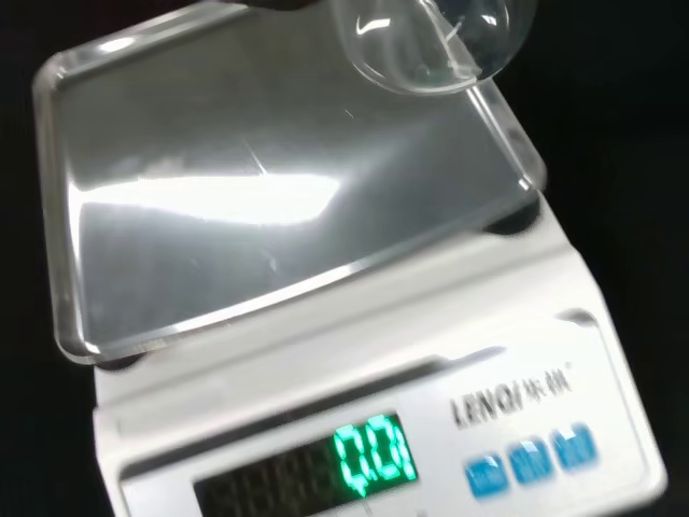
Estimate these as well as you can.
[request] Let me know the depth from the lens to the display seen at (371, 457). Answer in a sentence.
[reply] It's 230 mm away.
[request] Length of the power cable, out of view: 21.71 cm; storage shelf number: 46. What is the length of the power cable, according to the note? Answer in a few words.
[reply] 21.71 cm
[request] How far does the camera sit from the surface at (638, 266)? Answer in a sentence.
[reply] It's roughly 253 mm from the lens.
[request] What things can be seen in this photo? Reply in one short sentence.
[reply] There is a white digital scale with a shiny metal tray, and part of a clear, rounded object at the top.
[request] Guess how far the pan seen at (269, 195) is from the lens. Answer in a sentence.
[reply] The camera is 259 mm from the pan seen at (269, 195).
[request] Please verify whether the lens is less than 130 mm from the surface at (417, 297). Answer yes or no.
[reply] no
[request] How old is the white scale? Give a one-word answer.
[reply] Unknown
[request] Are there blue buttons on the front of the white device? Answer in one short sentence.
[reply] Yes, it has blue buttons on its front.
